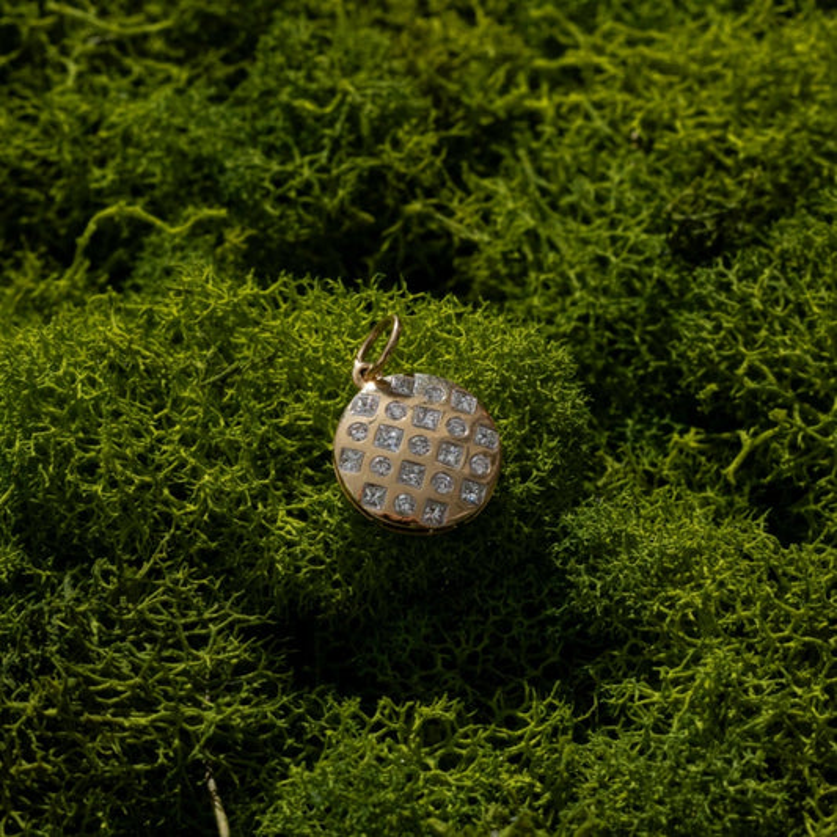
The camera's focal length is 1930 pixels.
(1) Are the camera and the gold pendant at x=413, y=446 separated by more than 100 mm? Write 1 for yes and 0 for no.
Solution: 1
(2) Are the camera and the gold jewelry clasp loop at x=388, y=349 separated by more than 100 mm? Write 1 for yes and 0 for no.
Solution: 1
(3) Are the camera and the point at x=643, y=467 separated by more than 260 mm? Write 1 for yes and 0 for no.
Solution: 0
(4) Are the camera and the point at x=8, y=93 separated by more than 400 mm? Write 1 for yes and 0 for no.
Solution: 0
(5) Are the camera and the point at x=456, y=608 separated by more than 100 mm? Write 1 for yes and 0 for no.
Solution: 1
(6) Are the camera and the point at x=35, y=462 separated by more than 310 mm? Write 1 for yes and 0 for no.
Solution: 0
